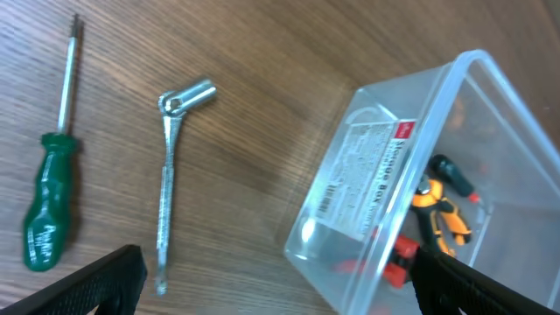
Along the tool axis, the metal wrench near <178, 101> sits beyond the tool tip by 9.8 cm.
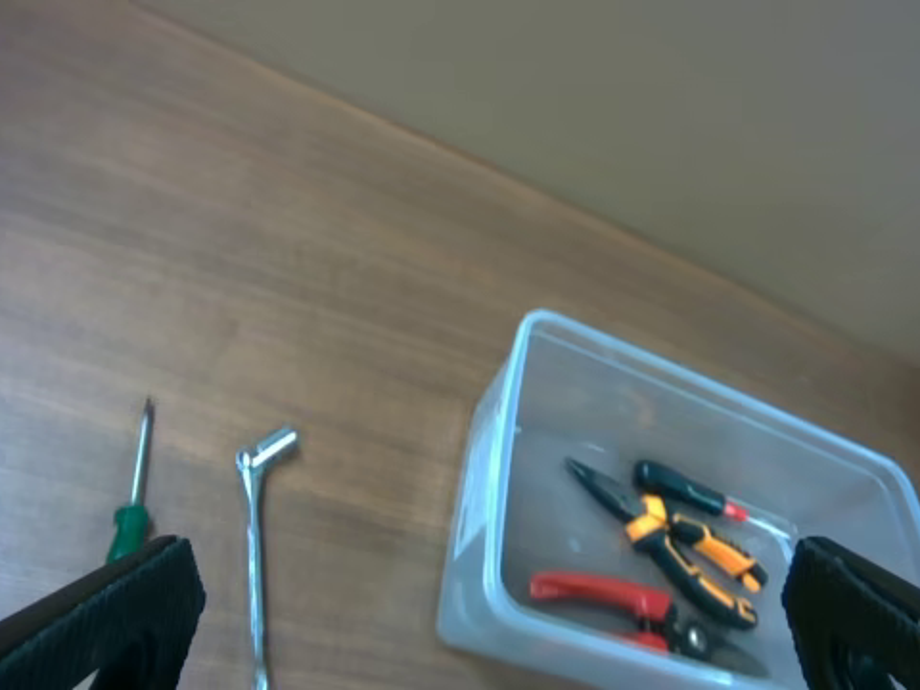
Along the tool axis, the red-handled pliers near <673, 633> sits beyond the tool tip by 19.4 cm.
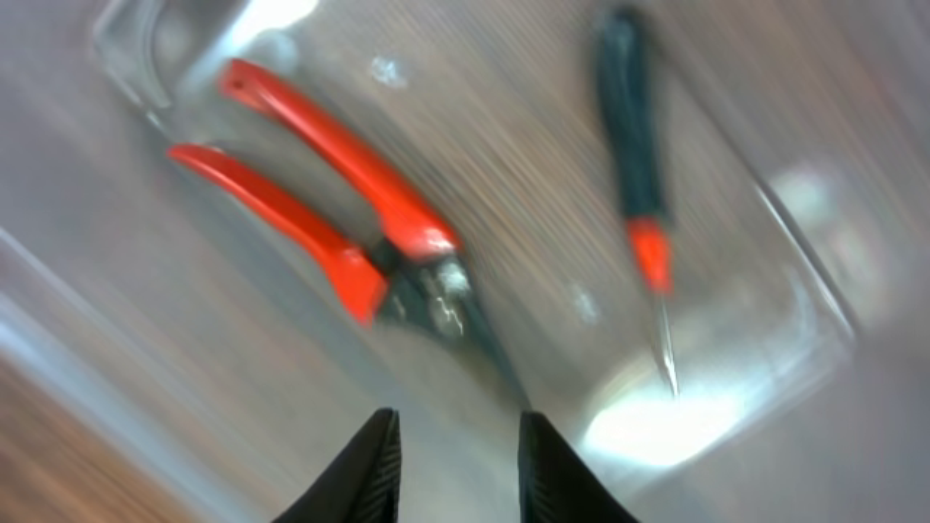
Along the tool axis, the screwdriver near <625, 100> sits beyond the tool tip by 10.7 cm.
